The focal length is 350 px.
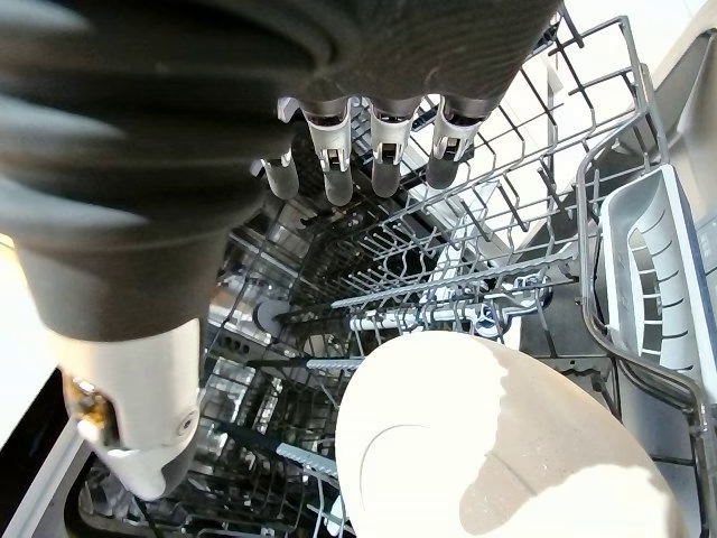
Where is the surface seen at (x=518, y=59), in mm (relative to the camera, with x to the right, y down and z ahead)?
(37, -48, 75)

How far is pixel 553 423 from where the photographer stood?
15.2 centimetres

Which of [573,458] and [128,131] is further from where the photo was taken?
[573,458]

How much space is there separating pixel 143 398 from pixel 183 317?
28 millimetres

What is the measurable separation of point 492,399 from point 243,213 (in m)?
0.155

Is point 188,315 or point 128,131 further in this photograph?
point 188,315

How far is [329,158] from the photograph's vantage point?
16.7cm

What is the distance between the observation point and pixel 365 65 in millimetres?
71

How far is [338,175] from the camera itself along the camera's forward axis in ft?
0.595

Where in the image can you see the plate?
(493, 450)

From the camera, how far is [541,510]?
0.148 m

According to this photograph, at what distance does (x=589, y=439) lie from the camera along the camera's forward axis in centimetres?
14.4

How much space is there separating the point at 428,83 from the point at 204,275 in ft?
0.209

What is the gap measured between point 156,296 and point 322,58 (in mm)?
50

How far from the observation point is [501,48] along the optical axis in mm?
71

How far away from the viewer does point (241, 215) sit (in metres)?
0.063

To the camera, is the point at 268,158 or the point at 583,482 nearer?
the point at 268,158

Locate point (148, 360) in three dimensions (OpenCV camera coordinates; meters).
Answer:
(-0.041, 0.016, 0.076)
